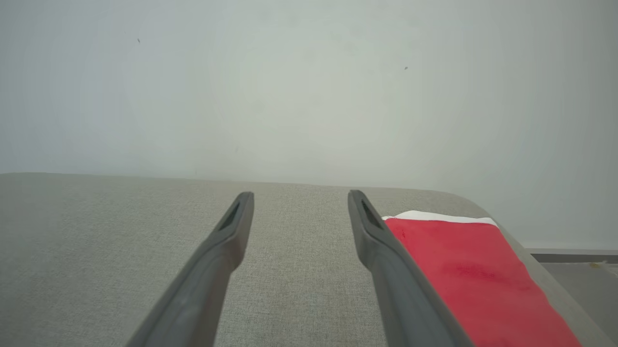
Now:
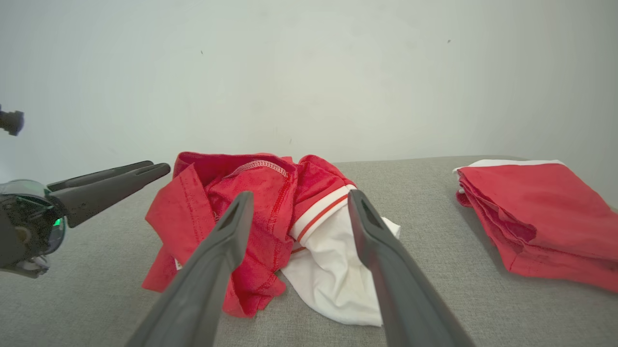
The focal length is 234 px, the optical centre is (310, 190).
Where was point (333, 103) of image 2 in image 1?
[285, 115]
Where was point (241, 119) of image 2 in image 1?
[181, 119]
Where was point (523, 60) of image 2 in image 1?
[477, 96]
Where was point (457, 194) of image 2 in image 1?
hidden
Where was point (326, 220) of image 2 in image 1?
hidden
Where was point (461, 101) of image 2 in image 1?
[414, 129]
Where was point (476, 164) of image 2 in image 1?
[404, 215]
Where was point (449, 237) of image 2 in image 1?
[361, 300]
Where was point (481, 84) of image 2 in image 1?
[435, 115]
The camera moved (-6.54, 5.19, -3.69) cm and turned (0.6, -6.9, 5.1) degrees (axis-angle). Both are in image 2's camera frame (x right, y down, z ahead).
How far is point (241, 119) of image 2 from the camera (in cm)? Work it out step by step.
Same point in image 1: (181, 119)
Lens distortion: small
With the camera's turn undone = (181, 119) rotated by (-0.6, 6.9, -5.1) degrees = (211, 135)
Shift in x = 211 - 241 = -30 px
Pixels from centre = 211 - 310 = -99 px
Depth = (focal length × move right - pixels from centre × move ahead) / shift = (234 × (-6.54) - (-99) × (-3.69)) / (-30) = (-1530.36 - 365.31) / (-30) = -1895.67 / (-30) = 63.2 cm
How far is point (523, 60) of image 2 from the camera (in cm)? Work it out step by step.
Same point in image 1: (477, 96)
Lens distortion: too large to triangulate
Depth by eye ≈ 48.8 cm
